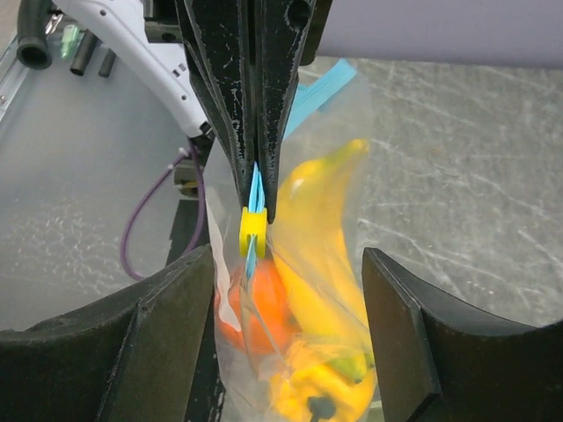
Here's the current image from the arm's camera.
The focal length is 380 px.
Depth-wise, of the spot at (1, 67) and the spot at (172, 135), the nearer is the spot at (172, 135).
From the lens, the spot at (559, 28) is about 58.3 cm away.
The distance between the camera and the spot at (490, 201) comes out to 53.6 cm.
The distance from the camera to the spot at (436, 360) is 6.6 cm.
